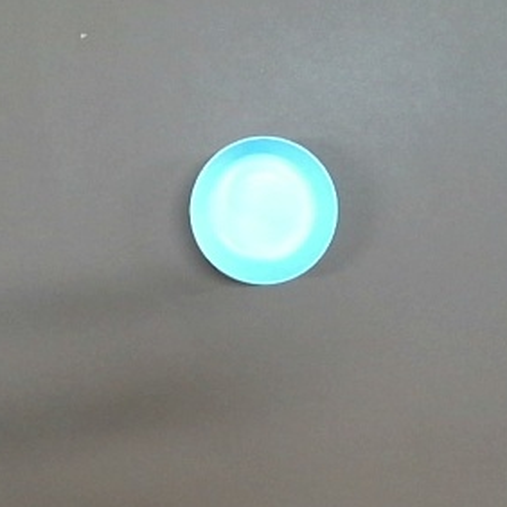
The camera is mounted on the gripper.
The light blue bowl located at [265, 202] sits 60.1 cm from the camera.
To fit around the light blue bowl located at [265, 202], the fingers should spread 12.2 cm.
